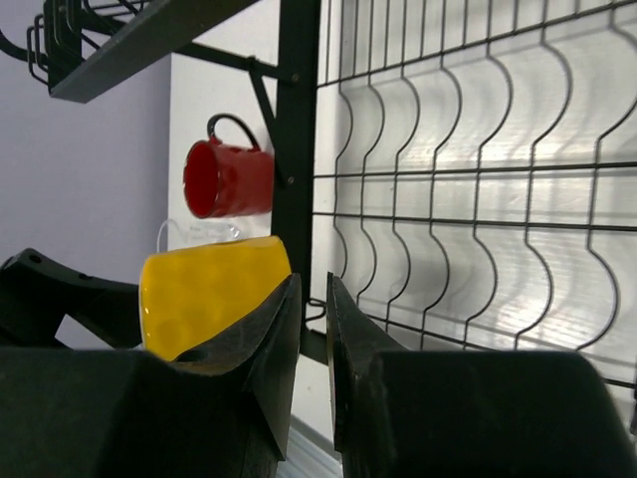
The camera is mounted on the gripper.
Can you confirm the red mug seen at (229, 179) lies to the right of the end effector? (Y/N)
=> N.
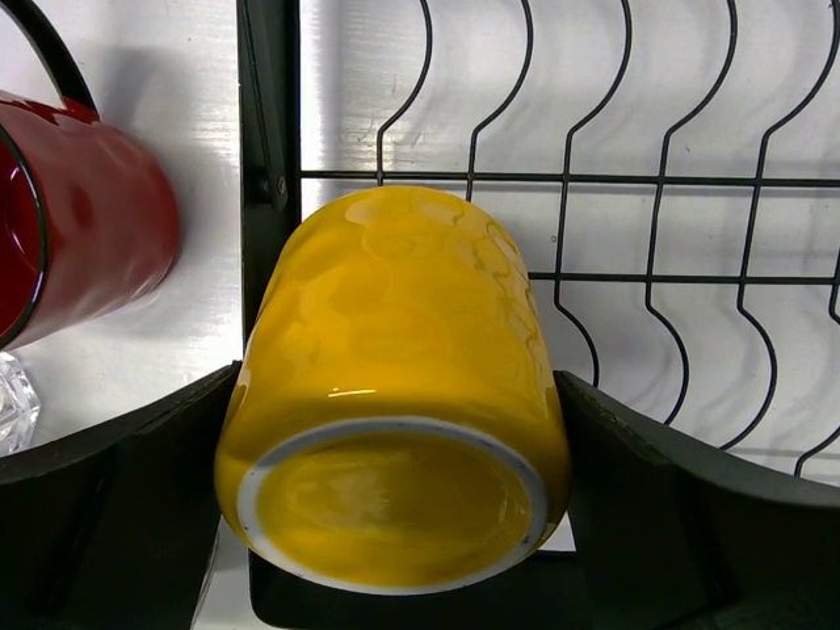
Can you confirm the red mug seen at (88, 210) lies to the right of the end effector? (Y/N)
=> N.
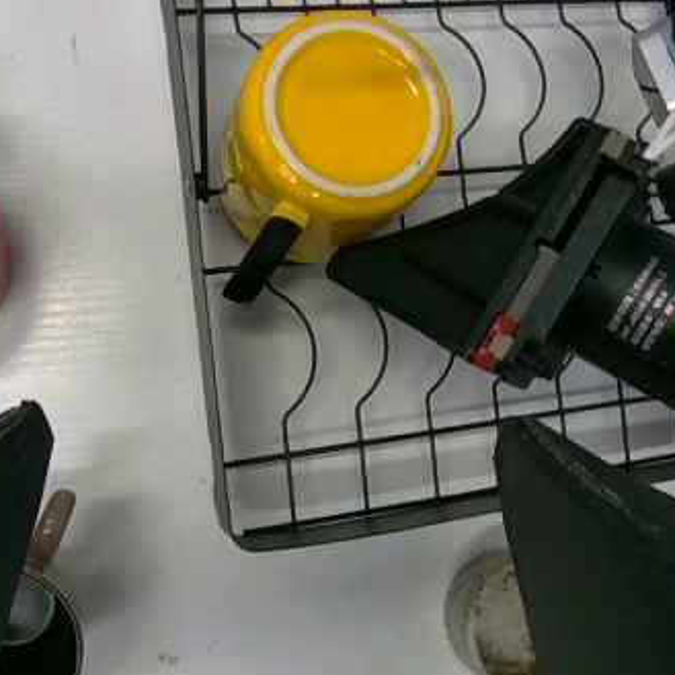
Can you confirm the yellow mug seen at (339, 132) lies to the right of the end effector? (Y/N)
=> Y.
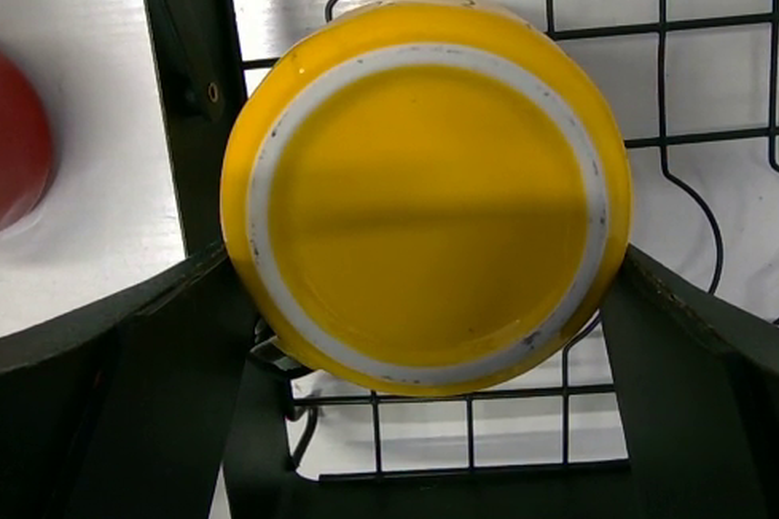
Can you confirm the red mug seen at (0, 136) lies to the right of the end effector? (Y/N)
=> N.
